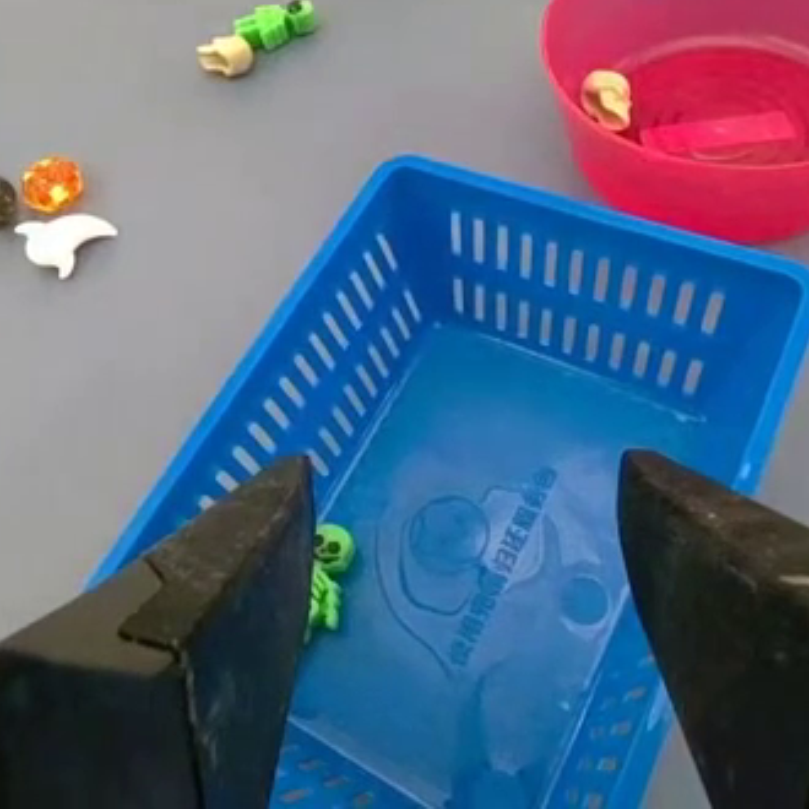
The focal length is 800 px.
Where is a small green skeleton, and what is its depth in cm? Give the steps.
Pixel: (334, 543)
Edge pixels: (327, 628), (336, 525)
Apparent span = √((336 − 327)² + (628 − 525)²) = 103 px
Actual span ≈ 2.6 cm
Depth = focal length × actual span ÷ apparent span = 800 × 2.6 ÷ 103 = 20.2 cm
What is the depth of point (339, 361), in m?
0.216
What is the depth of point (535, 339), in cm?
23.6
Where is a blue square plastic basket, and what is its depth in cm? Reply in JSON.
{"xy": [516, 334], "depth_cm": 24.0}
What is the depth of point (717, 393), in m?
0.210
